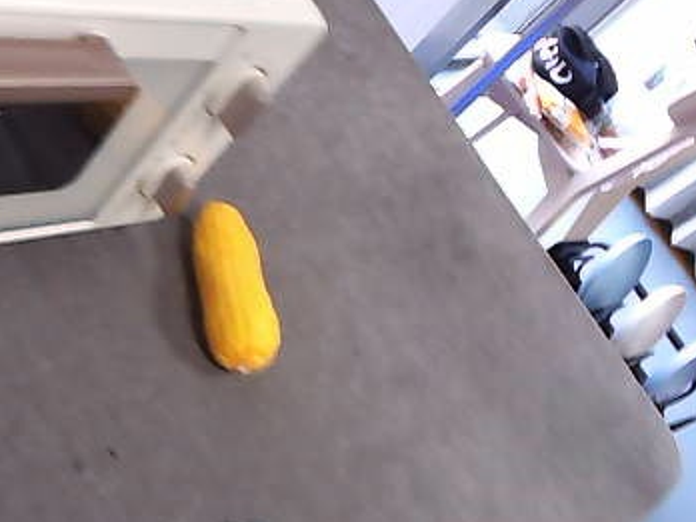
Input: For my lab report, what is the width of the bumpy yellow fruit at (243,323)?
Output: 4.2 centimeters or so.
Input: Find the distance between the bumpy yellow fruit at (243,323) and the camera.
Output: 57.7 centimeters.
